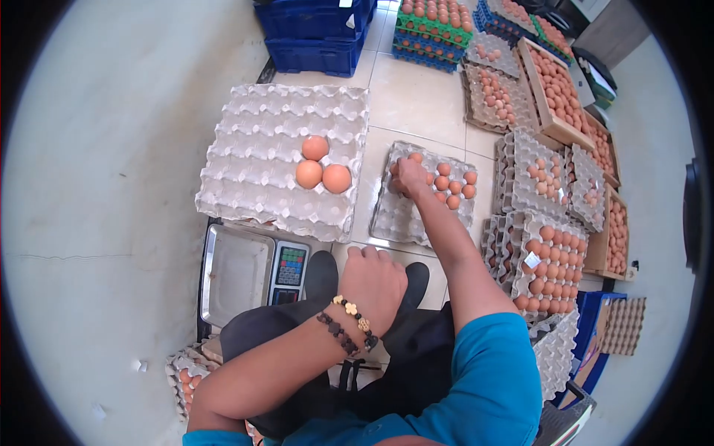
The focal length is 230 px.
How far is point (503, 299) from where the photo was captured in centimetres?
23.5

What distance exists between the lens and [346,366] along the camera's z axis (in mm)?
523

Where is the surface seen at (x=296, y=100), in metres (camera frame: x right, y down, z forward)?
(-0.108, -0.225, 0.393)

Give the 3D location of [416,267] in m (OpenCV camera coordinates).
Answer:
(0.198, 0.158, 0.675)

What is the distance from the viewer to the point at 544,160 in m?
0.586

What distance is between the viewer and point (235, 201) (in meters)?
0.348

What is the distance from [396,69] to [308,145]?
71.8 centimetres

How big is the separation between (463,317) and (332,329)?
170 millimetres

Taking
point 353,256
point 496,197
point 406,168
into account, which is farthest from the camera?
point 496,197

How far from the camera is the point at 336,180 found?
0.348 meters

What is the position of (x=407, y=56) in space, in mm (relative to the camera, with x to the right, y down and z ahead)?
(232, -663, 761)

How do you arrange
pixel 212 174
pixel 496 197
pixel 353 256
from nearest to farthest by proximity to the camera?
pixel 353 256 → pixel 212 174 → pixel 496 197

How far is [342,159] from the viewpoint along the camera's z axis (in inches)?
15.64

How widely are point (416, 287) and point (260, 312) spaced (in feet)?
1.619

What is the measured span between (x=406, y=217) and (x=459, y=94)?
0.602 meters

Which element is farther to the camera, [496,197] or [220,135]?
[496,197]

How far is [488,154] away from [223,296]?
3.458 ft

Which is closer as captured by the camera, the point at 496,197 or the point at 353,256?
the point at 353,256

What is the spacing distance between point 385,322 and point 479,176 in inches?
28.79

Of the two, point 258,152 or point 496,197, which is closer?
point 258,152

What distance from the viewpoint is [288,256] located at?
647mm

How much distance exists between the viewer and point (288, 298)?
651 mm

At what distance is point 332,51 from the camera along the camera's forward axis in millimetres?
638
